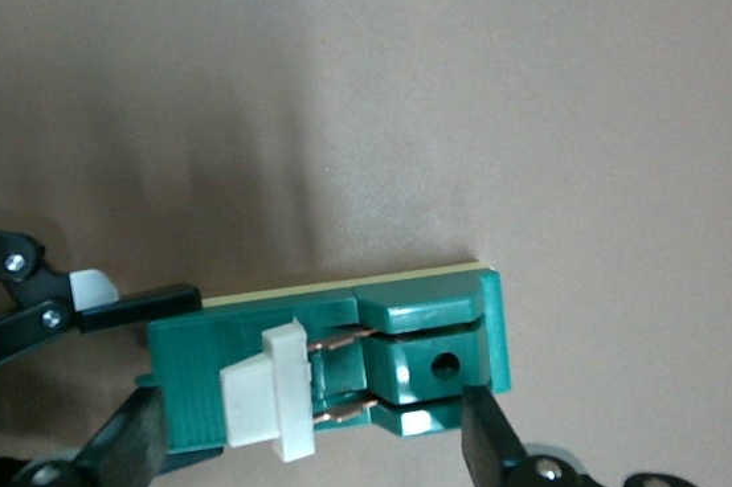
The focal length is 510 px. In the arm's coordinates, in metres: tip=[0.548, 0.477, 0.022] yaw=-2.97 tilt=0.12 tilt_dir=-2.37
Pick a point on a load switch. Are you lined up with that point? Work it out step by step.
Load switch: pixel (434, 356)
Where the gripper would land: (311, 405)
Offset right in the image ≈ 0.036 m
Offset up in the image ≈ 0.018 m
Image right, in the arm's axes = (cos(yaw), sin(yaw)) = (cos(-2.97), sin(-2.97)) = (-0.985, -0.171)
Image up, in the arm's axes = (-sin(yaw), cos(yaw)) = (0.171, -0.985)
Move = offset right * image right + offset up * image up = 0.036 * (-0.985, -0.171) + 0.018 * (0.171, -0.985) = (-0.032, -0.024) m
New position = tip + move = (0.548, 0.477) + (-0.032, -0.024) = (0.516, 0.453) m
Length of the move = sqrt((-0.032)^2 + (-0.024)^2) = 0.040 m
Lined up (within 0.02 m)? 0.040 >= 0.02, so no
